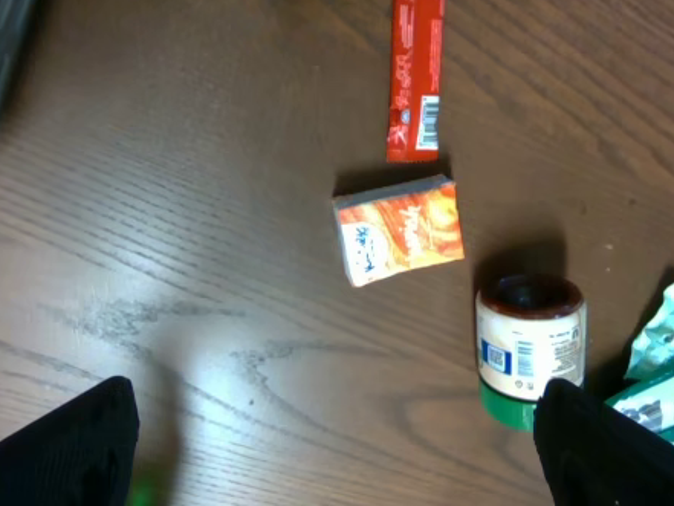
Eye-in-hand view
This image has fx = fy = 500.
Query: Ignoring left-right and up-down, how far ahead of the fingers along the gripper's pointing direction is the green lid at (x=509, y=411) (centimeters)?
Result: Close to 16.6 cm.
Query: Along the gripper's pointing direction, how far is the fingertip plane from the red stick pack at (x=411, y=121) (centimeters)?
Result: Something like 22.7 cm.
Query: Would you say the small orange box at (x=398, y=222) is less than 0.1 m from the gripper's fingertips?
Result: Nope
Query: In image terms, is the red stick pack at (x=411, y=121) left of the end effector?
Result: Nope
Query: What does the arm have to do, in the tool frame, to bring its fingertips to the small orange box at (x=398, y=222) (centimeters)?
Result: It's 3.9 cm to the right, 5.2 cm down and 19.5 cm forward.
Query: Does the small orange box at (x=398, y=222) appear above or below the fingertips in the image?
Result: The small orange box at (x=398, y=222) appears above the fingertips in the image.
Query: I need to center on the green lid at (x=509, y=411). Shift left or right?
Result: Looks like right.
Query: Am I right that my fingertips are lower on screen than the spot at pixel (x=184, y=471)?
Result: Nope.
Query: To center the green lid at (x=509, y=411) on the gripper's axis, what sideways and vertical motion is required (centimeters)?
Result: To line the gripper up with the green lid at (x=509, y=411) in its own frame, it should move 11.6 cm to the right and 17.4 cm down.
